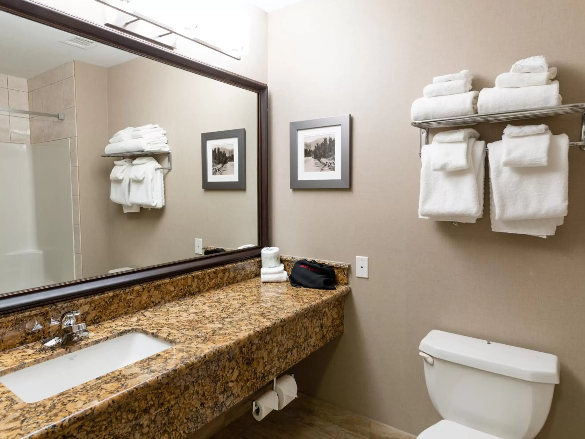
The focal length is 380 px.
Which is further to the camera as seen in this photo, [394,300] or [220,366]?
[394,300]

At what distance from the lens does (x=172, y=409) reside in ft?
3.70

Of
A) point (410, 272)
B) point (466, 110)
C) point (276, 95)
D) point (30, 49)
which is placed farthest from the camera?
point (276, 95)

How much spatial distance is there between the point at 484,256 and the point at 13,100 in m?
1.92

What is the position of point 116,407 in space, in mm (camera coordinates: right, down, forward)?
(-454, 484, 958)

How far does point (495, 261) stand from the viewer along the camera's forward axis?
5.41 ft

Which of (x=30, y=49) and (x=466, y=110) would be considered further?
(x=466, y=110)

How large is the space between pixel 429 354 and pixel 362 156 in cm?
100

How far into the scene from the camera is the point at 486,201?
1.63 meters

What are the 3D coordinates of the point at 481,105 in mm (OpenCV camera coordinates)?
(734, -442, 1475)

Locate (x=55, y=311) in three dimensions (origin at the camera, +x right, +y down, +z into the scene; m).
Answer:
(-0.84, 0.33, 1.32)

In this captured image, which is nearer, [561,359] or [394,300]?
[561,359]

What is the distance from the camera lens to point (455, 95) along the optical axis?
1.55 meters

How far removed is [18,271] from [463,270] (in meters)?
1.78

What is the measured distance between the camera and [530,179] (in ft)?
4.71

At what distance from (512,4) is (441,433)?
174 centimetres

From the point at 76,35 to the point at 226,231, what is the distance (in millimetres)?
1137

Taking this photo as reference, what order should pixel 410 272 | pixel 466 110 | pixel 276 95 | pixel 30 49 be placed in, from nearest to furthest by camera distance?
pixel 30 49 → pixel 466 110 → pixel 410 272 → pixel 276 95

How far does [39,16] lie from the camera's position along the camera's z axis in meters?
1.26

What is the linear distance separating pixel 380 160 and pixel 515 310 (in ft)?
2.95

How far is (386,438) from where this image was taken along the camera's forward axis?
193 centimetres

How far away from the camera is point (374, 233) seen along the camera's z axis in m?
1.95

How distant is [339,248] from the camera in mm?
2082
